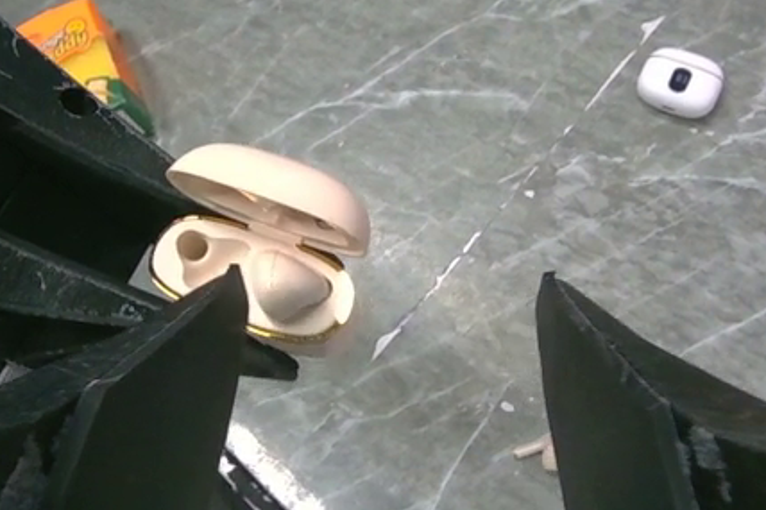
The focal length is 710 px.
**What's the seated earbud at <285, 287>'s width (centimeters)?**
1.9 centimeters

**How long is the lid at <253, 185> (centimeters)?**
5.0 centimeters

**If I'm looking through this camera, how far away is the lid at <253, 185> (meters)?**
0.163 meters

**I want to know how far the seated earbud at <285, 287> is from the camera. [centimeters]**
16.3 centimeters

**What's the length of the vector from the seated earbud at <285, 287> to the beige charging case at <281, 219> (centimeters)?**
2.0 centimeters

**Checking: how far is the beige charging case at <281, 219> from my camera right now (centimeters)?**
17.5 centimeters

